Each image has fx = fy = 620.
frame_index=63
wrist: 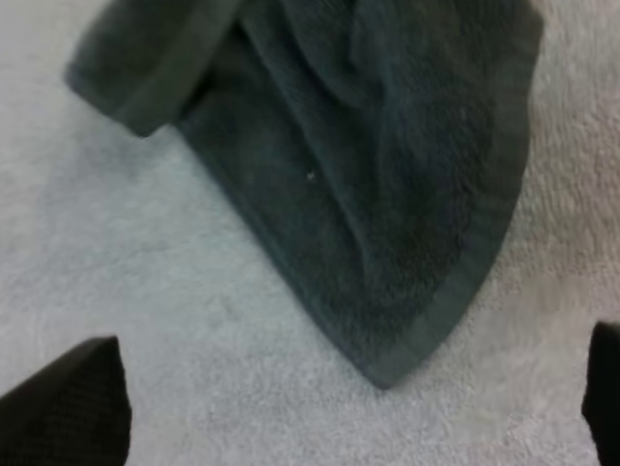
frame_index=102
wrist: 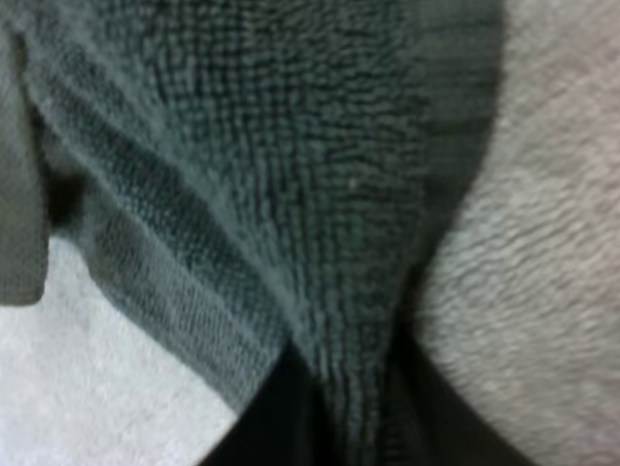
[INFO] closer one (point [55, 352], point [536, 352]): point [536, 352]
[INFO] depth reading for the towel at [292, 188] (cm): 11
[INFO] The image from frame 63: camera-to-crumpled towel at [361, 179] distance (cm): 24
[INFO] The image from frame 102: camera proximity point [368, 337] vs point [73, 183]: point [368, 337]
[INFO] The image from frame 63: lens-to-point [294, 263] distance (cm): 25
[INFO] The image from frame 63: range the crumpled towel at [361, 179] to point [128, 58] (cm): 11
